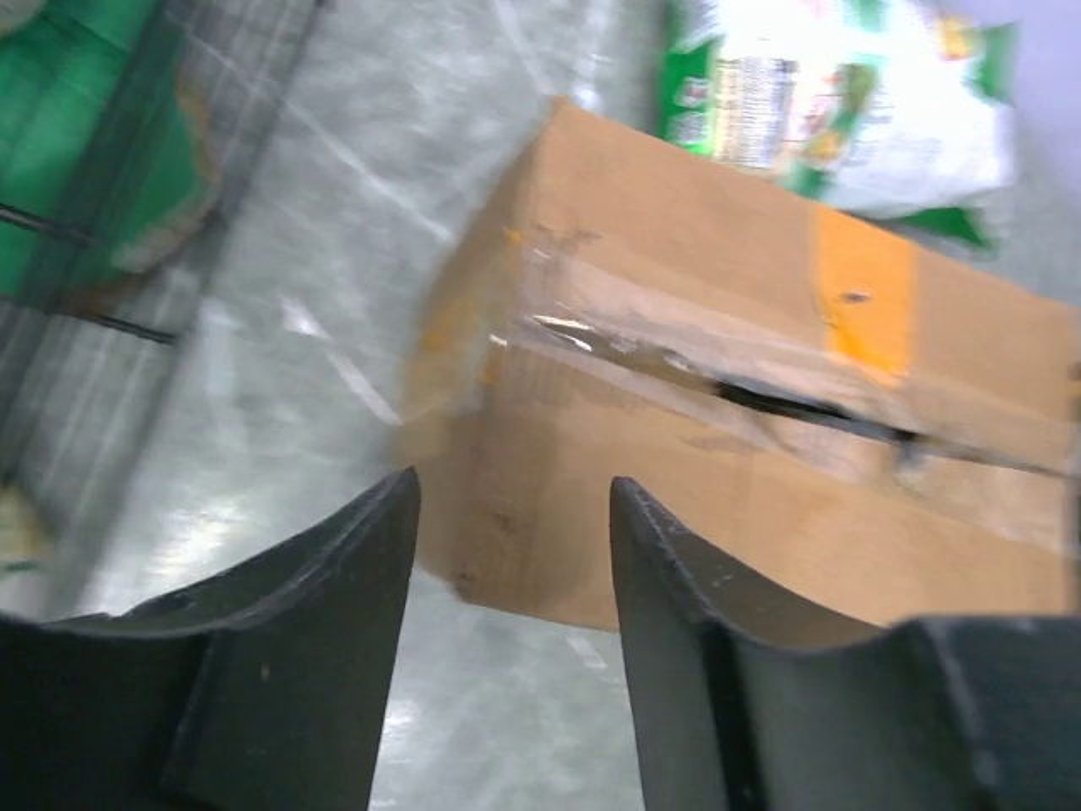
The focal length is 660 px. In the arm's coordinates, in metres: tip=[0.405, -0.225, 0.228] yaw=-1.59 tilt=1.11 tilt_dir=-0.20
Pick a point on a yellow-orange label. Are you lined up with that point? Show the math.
Yellow-orange label: pixel (865, 262)
Spot straight below the gripper: (477, 497)
Error right in the image ≈ 0.142 m
Error up in the image ≈ 0.089 m
Image right, in the arm's axes = (cos(yaw), sin(yaw)) = (cos(-1.59), sin(-1.59)) = (-0.019, -1.000)
Image up, in the arm's axes = (-sin(yaw), cos(yaw)) = (1.000, -0.019)
Move = error right × image right + error up × image up = 0.142 × (-0.019, -1.000) + 0.089 × (1.000, -0.019) = (0.086, -0.144) m
Target = tip + move = (0.405, -0.225) + (0.086, -0.144) = (0.491, -0.369) m
Length of the move = √(0.086² + (-0.144)²) = 0.168 m
Lined up (within 0.02 m)? 0.168 ≥ 0.02, so no
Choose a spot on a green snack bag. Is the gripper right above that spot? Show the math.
Green snack bag: pixel (869, 105)
Spot straight below the gripper: (477, 497)
Error right in the image ≈ 0.259 m
Error up in the image ≈ 0.249 m
Image right, in the arm's axes = (cos(yaw), sin(yaw)) = (cos(-1.59), sin(-1.59)) = (-0.019, -1.000)
Image up, in the arm's axes = (-sin(yaw), cos(yaw)) = (1.000, -0.019)
Move = error right × image right + error up × image up = 0.259 × (-0.019, -1.000) + 0.249 × (1.000, -0.019) = (0.244, -0.264) m
Target = tip + move = (0.405, -0.225) + (0.244, -0.264) = (0.649, -0.489) m
Length of the move = √(0.244² + (-0.264)²) = 0.359 m
Lined up (within 0.02 m)? 0.359 ≥ 0.02, so no
